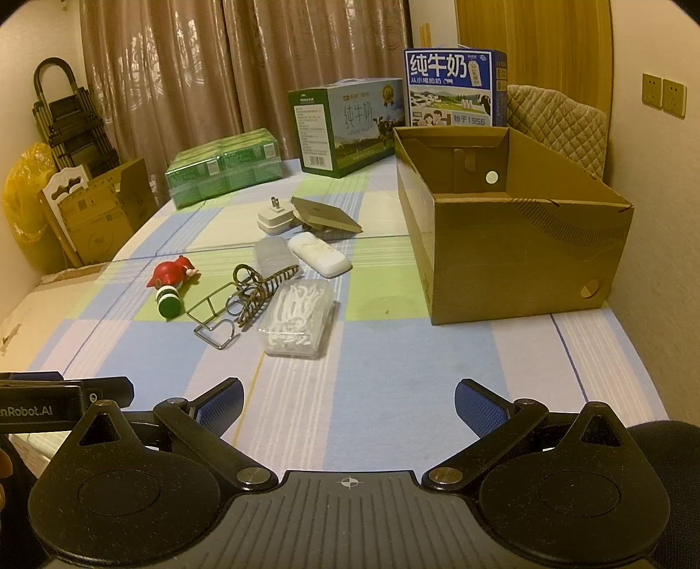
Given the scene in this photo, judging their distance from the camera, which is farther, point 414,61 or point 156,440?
point 414,61

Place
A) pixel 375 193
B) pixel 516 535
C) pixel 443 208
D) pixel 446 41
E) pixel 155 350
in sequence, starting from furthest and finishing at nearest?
1. pixel 446 41
2. pixel 375 193
3. pixel 155 350
4. pixel 443 208
5. pixel 516 535

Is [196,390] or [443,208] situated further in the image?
[196,390]

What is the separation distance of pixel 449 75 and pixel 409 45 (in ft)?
2.988

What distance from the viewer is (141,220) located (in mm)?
1180

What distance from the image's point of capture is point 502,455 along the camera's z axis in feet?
0.203

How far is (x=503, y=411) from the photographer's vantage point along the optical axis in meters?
0.091

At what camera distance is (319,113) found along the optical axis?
58.8cm

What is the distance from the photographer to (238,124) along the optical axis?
146.1 cm

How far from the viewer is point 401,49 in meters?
1.187

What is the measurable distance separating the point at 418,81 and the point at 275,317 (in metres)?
0.656

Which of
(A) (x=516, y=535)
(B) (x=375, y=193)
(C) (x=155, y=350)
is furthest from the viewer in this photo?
(B) (x=375, y=193)

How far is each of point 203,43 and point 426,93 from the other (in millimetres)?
1364

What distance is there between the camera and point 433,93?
2.033 feet

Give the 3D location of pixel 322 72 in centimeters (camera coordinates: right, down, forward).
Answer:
(-12.2, -110.4, 128.3)

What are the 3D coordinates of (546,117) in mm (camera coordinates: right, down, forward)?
(513, -481, 632)

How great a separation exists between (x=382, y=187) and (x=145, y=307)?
0.471 m

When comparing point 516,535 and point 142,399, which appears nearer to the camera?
point 516,535

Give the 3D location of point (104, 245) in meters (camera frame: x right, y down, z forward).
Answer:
(-1.062, -0.254, 1.124)

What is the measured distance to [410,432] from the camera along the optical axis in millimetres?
233

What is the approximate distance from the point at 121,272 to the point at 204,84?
140.8cm

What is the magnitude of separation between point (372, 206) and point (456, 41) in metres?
0.548

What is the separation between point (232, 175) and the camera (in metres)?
0.664
